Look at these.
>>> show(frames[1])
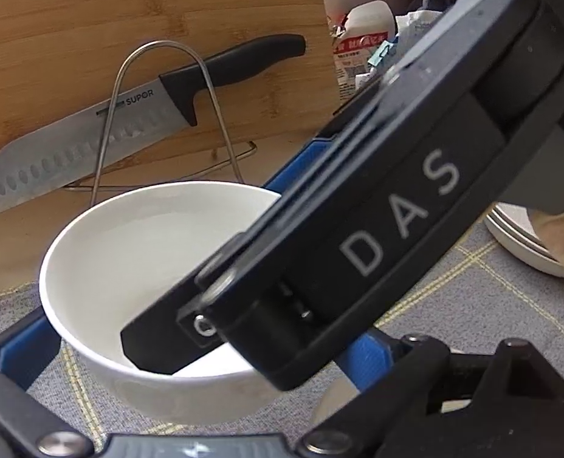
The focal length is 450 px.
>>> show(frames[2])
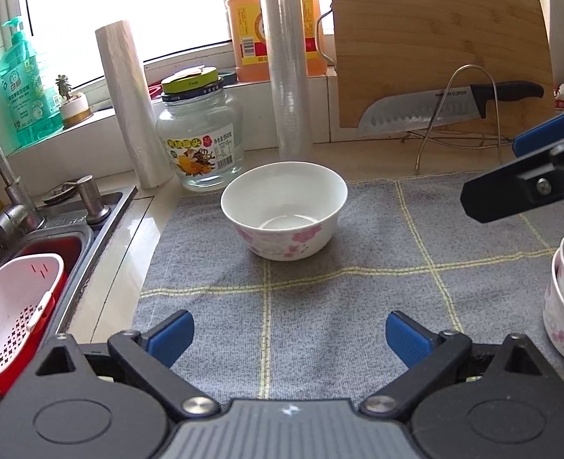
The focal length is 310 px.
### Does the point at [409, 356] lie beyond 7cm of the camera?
yes

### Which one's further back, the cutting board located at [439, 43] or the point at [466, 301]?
The cutting board located at [439, 43] is further away.

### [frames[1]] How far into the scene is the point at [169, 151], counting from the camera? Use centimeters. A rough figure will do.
Roughly 35cm.

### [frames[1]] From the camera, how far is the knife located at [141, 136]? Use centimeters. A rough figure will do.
Somewhere near 33cm.

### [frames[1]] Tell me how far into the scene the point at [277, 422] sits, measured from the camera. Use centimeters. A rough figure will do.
23cm or so.

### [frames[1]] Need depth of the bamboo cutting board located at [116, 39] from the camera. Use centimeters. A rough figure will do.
The camera is 31cm from the bamboo cutting board located at [116, 39].

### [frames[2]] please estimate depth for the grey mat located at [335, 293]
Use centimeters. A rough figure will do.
Around 24cm.

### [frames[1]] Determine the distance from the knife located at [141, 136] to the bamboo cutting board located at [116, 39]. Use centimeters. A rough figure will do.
Looks like 8cm.

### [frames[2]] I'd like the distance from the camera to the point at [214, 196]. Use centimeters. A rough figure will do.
Roughly 38cm from the viewpoint.

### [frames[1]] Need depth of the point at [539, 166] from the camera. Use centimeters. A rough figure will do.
Its depth is about 10cm.

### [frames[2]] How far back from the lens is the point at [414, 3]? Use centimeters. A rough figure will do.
Roughly 31cm.

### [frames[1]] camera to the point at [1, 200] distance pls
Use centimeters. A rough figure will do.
Roughly 29cm from the viewpoint.

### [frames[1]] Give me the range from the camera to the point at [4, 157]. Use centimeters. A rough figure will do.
Close to 28cm.

